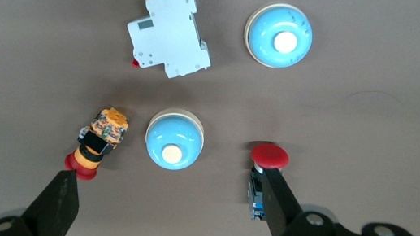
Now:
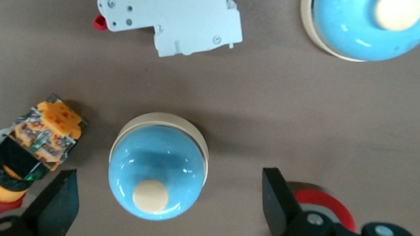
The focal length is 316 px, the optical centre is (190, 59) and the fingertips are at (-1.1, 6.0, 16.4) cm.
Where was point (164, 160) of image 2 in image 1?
[177, 134]
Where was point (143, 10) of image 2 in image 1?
[158, 55]
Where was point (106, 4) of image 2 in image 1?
[138, 54]
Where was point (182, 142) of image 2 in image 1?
[186, 123]
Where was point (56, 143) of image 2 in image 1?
[116, 131]
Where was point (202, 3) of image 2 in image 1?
[187, 49]
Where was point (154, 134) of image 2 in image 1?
[170, 120]
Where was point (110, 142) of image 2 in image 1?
[145, 127]
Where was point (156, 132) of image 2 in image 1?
[171, 119]
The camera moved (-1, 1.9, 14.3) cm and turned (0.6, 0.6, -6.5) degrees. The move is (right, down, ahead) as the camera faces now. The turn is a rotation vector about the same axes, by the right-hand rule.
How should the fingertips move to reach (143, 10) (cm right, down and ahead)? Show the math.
Match in image 1: (158, 55)
Lens distortion: small
With the camera's turn undone = (158, 55) rotated by (-0.6, -0.6, 6.5) degrees = (155, 55)
Disparity in y = 55 - 10 = 45 px
Pixels from centre = 55 - 59 = -4 px
Depth = (focal length * move down - pixels from centre * move ahead) / disparity = (316 * 1.9 - (-4) * 14.3) / 45 = (600.4 - (-57.2)) / 45 = 657.6 / 45 = 14.6 cm
Right of the camera = (x - centre x) * depth / focal length = (143 - 190) * 14.6 / 316 = -2.2 cm
Down from the camera = (y - centre y) * depth / focal length = (10 - 59) * 14.6 / 316 = -2.3 cm
Offset = (right, down, depth) - fingertips = (-2.2, -2.3, 14.6) - (-1.1, 6.0, 16.4) = (-1.1, -8.3, -1.8) cm
Between the fingers? no
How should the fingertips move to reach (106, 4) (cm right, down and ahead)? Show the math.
Match in image 1: (138, 54)
Lens distortion: small
With the camera's turn undone = (138, 54) rotated by (-0.6, -0.6, 6.5) degrees = (135, 51)
Disparity in y = 51 - 4 = 47 px
Pixels from centre = 51 - 59 = -8 px
Depth = (focal length * move down - pixels from centre * move ahead) / disparity = (316 * 1.9 - (-8) * 14.3) / 47 = (600.4 - (-114.4)) / 47 = 714.8 / 47 = 15.2 cm
Right of the camera = (x - centre x) * depth / focal length = (106 - 190) * 15.2 / 316 = -4.0 cm
Down from the camera = (y - centre y) * depth / focal length = (4 - 59) * 15.2 / 316 = -2.6 cm
Offset = (right, down, depth) - fingertips = (-4.0, -2.6, 15.2) - (-1.1, 6.0, 16.4) = (-2.9, -8.6, -1.2) cm
Between the fingers? no
